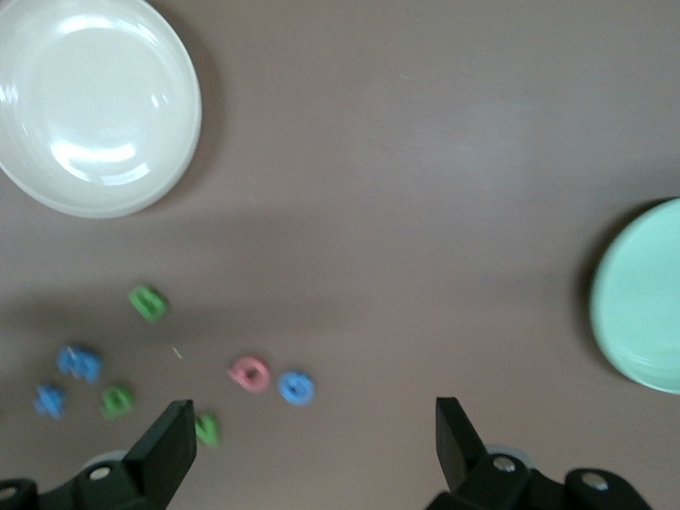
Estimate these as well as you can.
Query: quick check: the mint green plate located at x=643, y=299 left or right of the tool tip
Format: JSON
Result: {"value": "right"}
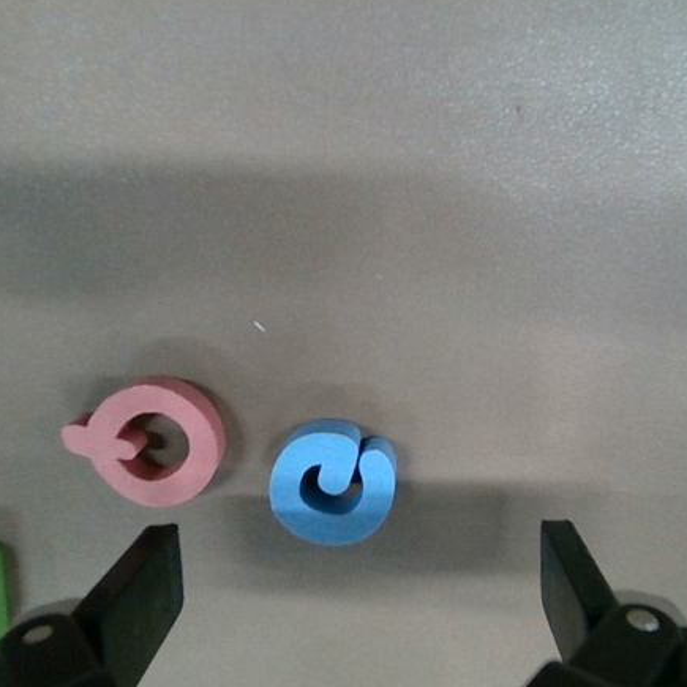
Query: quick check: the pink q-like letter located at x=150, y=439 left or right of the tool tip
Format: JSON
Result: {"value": "left"}
